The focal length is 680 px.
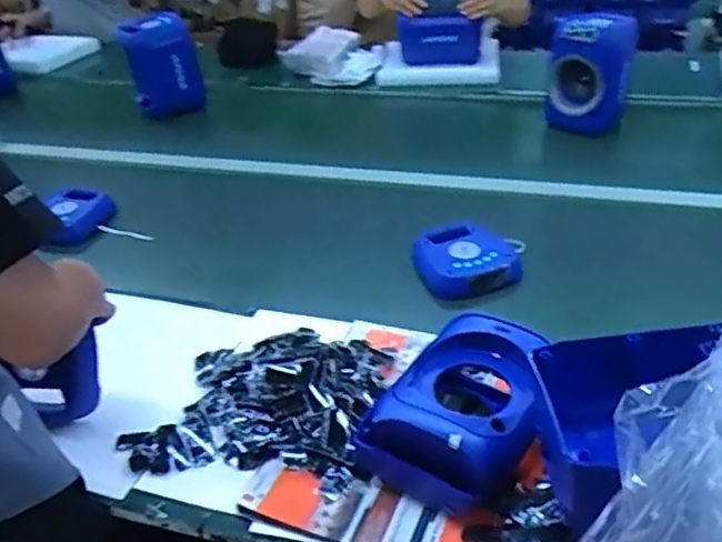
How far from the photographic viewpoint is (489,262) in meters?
1.108

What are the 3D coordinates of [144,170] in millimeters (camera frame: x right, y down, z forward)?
(-454, -211, 1419)

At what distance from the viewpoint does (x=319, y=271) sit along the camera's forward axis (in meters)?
1.714

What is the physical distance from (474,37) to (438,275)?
84.9cm

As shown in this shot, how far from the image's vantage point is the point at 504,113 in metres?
1.576

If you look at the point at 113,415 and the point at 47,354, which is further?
the point at 113,415

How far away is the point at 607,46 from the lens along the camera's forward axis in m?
1.385

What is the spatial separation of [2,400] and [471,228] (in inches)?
30.64

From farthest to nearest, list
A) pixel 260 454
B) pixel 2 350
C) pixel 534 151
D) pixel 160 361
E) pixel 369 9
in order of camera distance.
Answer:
pixel 369 9 → pixel 534 151 → pixel 160 361 → pixel 260 454 → pixel 2 350

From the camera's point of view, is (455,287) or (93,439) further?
(455,287)

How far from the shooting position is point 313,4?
257.6 centimetres

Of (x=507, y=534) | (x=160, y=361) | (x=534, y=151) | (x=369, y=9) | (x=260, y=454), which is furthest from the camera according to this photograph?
(x=369, y=9)

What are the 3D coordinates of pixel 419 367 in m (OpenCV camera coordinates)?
(0.074, 0.123, 0.863)

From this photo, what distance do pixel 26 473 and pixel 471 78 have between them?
134.9cm

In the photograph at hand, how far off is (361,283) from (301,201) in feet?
0.992

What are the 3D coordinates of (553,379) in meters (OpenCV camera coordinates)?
(0.195, 0.109, 0.682)

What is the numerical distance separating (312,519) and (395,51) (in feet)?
4.446

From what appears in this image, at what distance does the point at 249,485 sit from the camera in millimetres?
811

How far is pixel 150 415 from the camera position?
87.3cm

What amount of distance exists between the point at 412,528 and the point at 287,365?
247mm

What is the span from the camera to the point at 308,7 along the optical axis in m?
2.522

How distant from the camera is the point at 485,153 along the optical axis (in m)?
1.643
